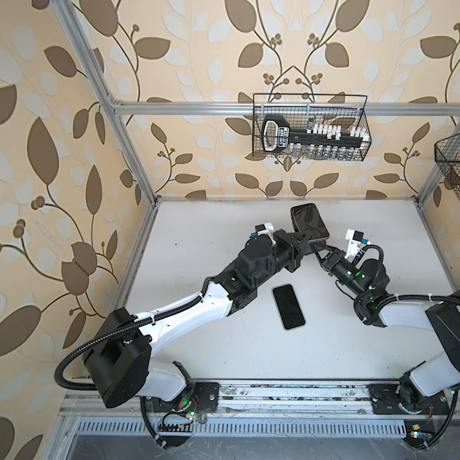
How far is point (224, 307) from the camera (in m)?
0.555
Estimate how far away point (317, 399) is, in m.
0.759
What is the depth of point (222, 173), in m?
1.156
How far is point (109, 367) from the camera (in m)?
0.443
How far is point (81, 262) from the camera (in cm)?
81.3
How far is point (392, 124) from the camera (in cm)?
98.2
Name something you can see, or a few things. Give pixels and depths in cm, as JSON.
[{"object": "phone in white case", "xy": [289, 309], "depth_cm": 90.1}, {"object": "black tool in basket", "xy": [277, 136], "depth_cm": 85.3}]
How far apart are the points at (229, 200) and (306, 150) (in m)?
0.472
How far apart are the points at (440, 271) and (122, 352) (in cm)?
101.5
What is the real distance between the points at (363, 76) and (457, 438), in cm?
101.6
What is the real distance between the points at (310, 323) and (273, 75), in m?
0.781
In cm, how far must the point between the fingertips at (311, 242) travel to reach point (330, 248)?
6.3
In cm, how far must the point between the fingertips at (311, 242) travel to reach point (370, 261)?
19.1
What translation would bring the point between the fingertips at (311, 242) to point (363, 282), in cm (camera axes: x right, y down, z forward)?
10.3, 9.0, -14.5
